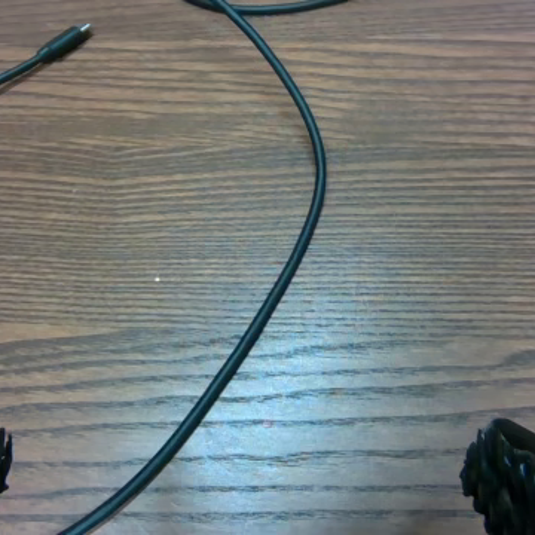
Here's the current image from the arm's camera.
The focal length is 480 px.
### Distance of the black connector @ (60, 46) from the gripper fingertips? A rough figure will do.
The straight-line distance between the gripper tips and the black connector @ (60, 46) is 0.25m.

